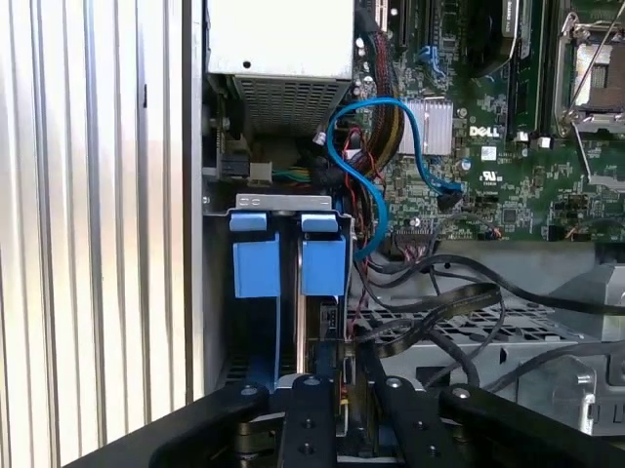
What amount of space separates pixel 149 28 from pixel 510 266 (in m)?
0.37

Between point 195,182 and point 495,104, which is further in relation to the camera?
point 495,104

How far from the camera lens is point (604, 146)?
1.102 ft

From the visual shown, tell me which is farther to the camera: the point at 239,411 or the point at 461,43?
the point at 461,43

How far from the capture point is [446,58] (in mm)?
313

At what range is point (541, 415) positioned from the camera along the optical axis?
9.0cm

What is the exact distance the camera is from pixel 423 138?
0.31m

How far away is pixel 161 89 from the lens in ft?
1.05

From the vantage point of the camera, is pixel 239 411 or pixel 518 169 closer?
pixel 239 411

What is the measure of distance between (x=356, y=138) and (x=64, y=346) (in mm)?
296

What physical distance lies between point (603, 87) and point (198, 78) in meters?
0.35

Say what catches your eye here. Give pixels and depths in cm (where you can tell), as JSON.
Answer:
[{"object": "loose black cables", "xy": [439, 292]}, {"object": "disk", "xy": [329, 316], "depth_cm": 19.0}]

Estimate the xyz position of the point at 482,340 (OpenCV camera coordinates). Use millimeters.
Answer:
(116, 69, 260)

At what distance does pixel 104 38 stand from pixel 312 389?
33.5 centimetres

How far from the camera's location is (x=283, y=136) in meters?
0.30

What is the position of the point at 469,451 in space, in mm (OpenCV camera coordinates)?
(39, 53, 96)

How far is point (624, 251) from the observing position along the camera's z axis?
13.81 inches

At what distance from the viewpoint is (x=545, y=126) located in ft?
1.03
